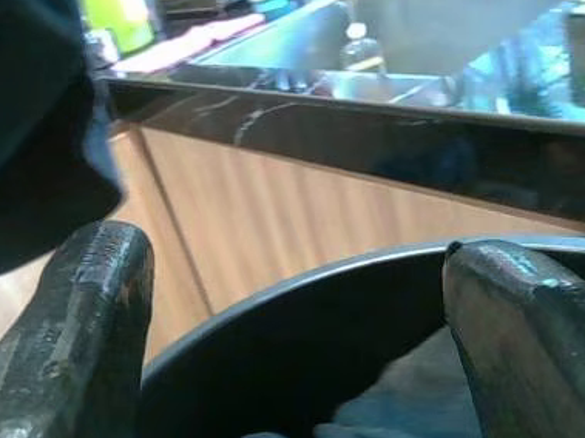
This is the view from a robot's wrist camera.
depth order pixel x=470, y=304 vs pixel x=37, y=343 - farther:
Pixel x=470, y=304.
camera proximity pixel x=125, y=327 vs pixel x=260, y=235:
Pixel x=125, y=327.
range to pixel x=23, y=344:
0.064 meters.
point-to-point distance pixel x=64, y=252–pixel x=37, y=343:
0.022 meters.
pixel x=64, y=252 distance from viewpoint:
0.085 meters.
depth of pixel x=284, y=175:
0.884 meters.
